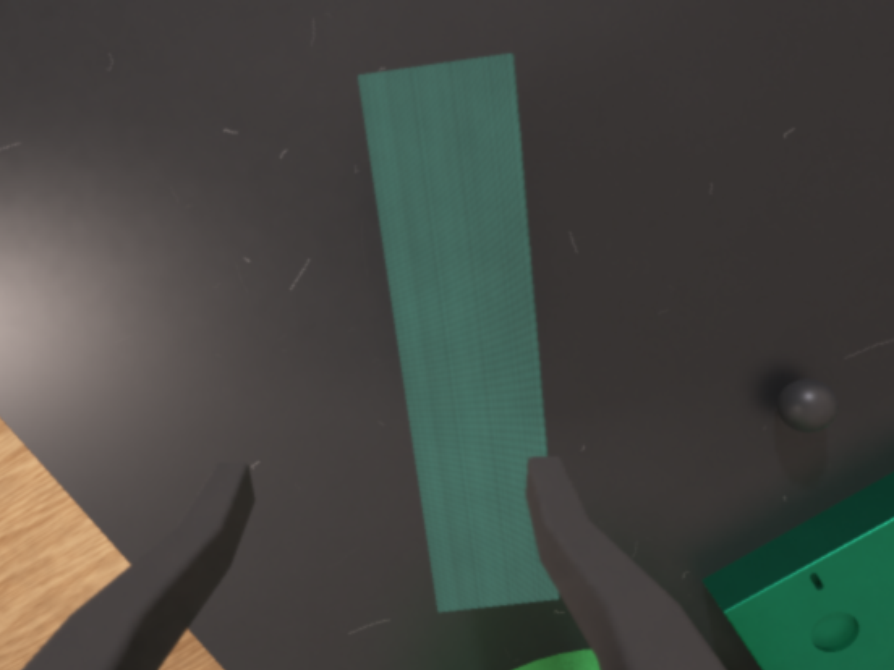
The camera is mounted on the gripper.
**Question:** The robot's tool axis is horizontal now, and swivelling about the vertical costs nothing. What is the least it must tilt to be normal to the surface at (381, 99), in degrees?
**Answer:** 90 deg.

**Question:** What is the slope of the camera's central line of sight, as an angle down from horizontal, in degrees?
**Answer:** 78 deg.

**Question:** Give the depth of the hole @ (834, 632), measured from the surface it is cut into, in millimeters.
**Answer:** 4 mm.

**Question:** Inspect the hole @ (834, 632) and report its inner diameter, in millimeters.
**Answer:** 26 mm.

